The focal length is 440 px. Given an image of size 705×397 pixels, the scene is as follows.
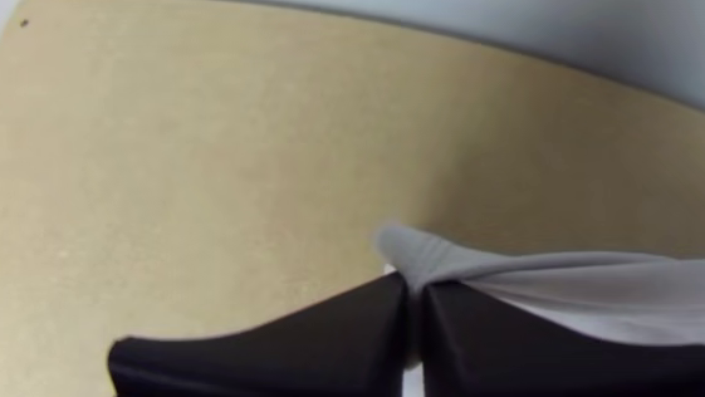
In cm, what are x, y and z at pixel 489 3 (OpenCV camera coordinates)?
(7.1, -10.4, 20.7)

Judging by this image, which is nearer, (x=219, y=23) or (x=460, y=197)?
(x=460, y=197)

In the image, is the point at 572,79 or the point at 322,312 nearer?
the point at 322,312

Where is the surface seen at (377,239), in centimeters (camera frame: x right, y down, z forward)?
(0.9, 1.5, 15.7)

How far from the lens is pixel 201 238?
0.170m

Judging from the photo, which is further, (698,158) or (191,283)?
(698,158)

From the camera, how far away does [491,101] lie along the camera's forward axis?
0.636 feet

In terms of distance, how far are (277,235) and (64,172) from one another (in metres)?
0.113

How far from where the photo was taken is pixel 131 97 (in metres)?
0.189

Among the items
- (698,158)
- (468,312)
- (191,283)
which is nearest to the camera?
(468,312)

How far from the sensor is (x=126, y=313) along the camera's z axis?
15.8 centimetres

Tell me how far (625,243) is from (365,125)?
132 mm

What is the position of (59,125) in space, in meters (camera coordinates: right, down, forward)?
(-0.153, -0.033, 0.184)

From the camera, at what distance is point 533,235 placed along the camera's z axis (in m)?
0.173

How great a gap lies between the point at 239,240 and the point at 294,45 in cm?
9.6

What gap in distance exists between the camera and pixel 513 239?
17.3cm

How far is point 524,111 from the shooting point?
193 millimetres

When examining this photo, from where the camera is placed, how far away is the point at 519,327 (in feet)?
0.201

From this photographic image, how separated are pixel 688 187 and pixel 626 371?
21.1cm

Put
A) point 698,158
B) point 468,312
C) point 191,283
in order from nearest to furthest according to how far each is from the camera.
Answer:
point 468,312
point 191,283
point 698,158

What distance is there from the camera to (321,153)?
18.3 cm

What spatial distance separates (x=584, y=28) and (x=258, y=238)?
8.11 inches

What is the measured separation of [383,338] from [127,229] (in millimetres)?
149
